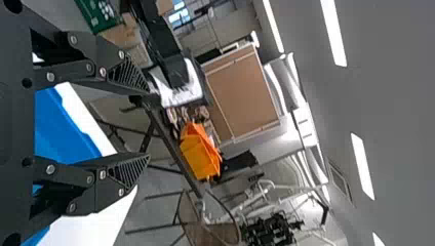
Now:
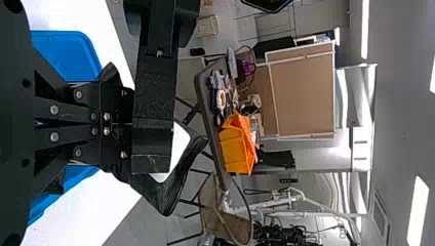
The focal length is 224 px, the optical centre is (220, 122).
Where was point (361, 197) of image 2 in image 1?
[319, 168]
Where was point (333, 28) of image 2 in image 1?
[250, 32]
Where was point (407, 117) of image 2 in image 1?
[329, 89]
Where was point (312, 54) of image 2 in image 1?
[239, 58]
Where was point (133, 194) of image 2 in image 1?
[119, 212]
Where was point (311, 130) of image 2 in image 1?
[260, 124]
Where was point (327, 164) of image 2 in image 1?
[283, 150]
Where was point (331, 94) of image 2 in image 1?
[266, 88]
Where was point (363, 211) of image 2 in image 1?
[325, 180]
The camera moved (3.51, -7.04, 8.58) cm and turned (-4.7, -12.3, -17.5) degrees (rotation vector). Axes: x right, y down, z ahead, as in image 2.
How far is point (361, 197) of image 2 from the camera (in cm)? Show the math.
In image 1: (319, 168)
Lens distortion: small
Without the rotation = (319, 168) rotated by (4.7, 12.3, 17.5) degrees = (361, 192)
Shift in y = 192 - 197 = -5 px, too small to triangulate
Depth by eye ~ 427.5 cm
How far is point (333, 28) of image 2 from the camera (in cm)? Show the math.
In image 1: (250, 32)
Lens distortion: small
Without the rotation = (250, 32) rotated by (4.7, 12.3, 17.5) degrees = (335, 26)
Shift in x = 335 - 333 = 2 px, too small to triangulate
Depth by eye ~ 461.4 cm
